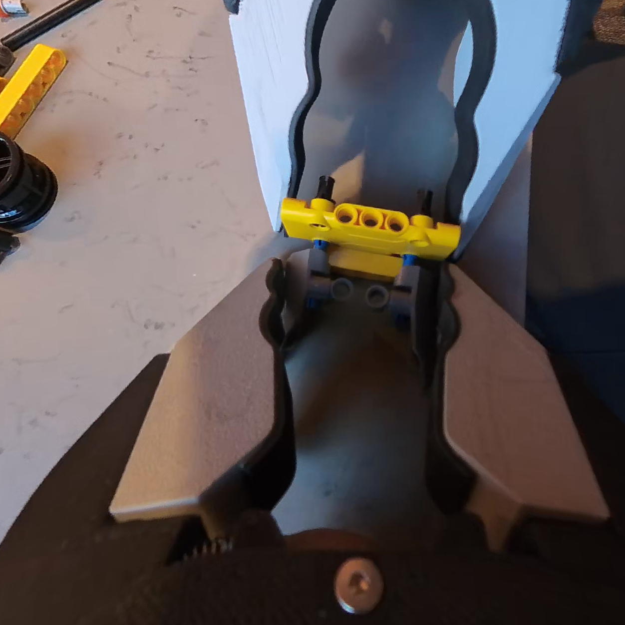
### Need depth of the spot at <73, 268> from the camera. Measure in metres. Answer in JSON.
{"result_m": 0.167}

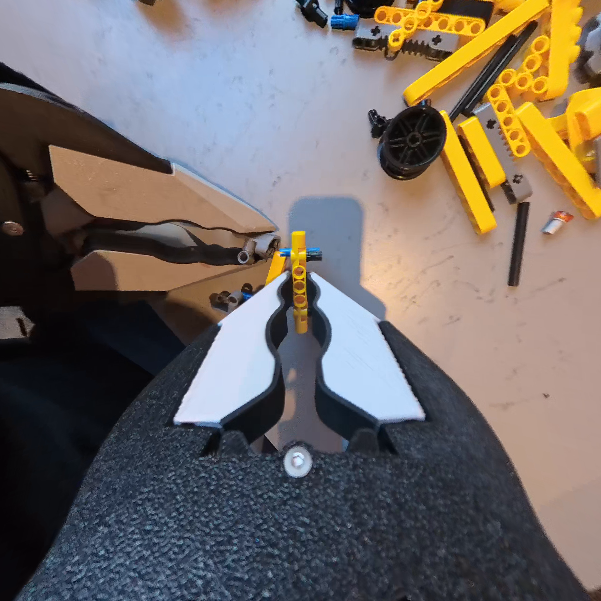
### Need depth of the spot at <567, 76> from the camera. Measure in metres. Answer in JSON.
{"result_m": 0.130}

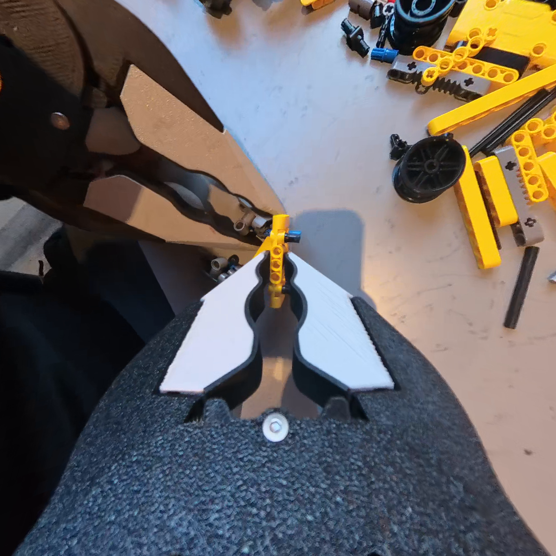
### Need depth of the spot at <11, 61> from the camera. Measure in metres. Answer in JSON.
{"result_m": 0.082}

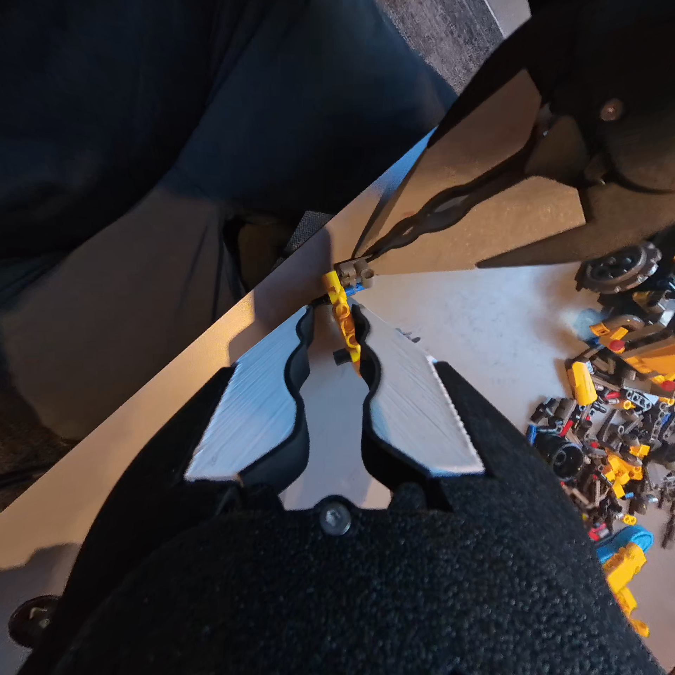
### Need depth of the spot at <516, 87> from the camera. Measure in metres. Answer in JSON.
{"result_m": 0.109}

